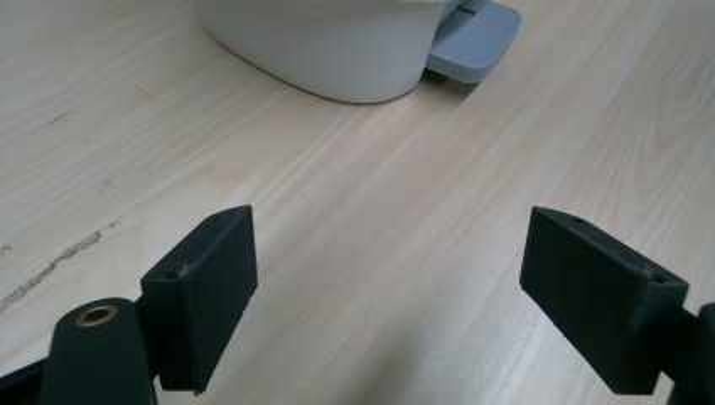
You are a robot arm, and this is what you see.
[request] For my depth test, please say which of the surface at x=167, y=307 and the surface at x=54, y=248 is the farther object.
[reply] the surface at x=54, y=248
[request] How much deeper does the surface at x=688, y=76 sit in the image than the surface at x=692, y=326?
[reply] around 19 centimetres
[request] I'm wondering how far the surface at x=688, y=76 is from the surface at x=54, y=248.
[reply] around 39 centimetres
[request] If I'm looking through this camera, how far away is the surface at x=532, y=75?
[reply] around 25 centimetres
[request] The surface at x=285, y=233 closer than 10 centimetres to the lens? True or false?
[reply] false
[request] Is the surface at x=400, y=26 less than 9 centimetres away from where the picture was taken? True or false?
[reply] false
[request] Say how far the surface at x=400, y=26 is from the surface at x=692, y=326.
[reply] around 16 centimetres
